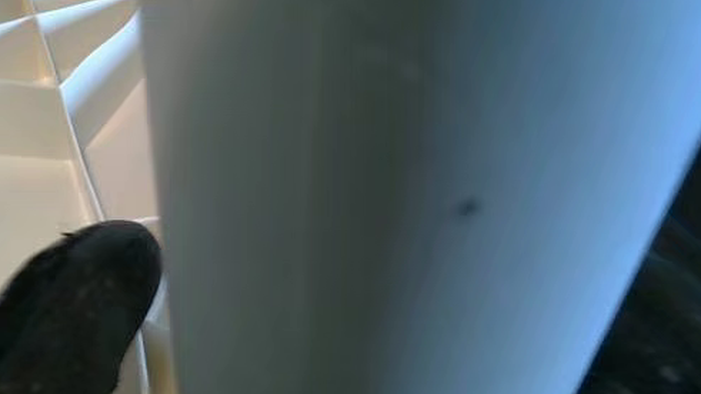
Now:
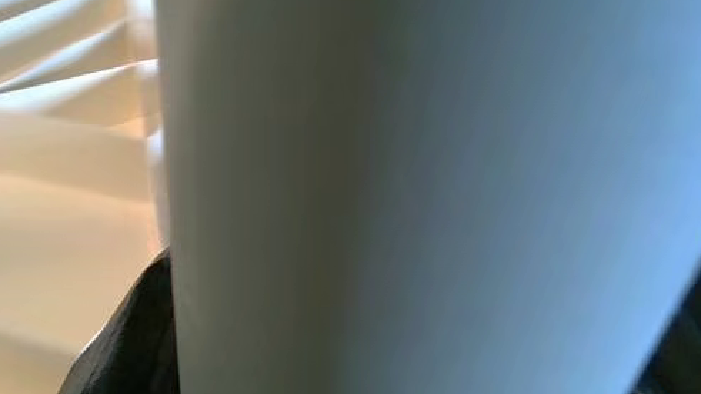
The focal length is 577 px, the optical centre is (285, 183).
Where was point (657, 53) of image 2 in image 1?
out of view
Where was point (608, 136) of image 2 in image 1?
out of view
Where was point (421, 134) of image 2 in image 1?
out of view
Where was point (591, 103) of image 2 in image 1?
out of view
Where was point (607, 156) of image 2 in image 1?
out of view
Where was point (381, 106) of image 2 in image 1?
out of view
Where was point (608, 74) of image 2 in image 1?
out of view
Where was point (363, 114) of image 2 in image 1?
out of view
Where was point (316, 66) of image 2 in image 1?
out of view
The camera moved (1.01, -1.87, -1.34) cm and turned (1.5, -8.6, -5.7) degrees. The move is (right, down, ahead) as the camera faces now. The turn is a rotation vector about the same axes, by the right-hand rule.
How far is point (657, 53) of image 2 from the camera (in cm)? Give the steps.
In image 1: out of view, so can't triangulate
Depth by eye: about 4.4 cm
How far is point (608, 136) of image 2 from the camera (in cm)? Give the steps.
In image 1: out of view, so can't triangulate
Depth by eye: about 4.6 cm
